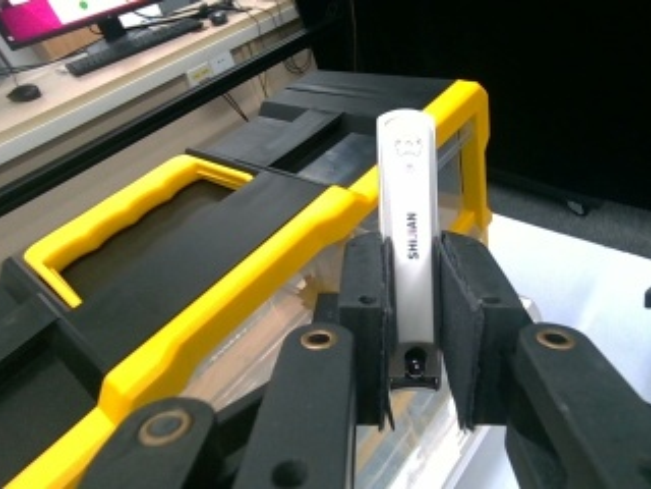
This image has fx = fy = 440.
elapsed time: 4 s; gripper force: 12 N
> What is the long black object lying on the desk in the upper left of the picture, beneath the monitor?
It is a computer keyboard.
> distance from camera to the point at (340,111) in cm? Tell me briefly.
About 28.7 cm.
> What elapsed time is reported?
The reported elapsed time is 4 s.
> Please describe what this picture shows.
A black gripper holds a silver nail clipper in front of a clear storage box with a black and yellow lid, while a desk with a keyboard and a monitor is visible in the background.
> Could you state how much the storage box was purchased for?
The purchase price of the box cannot be determined from the photo.
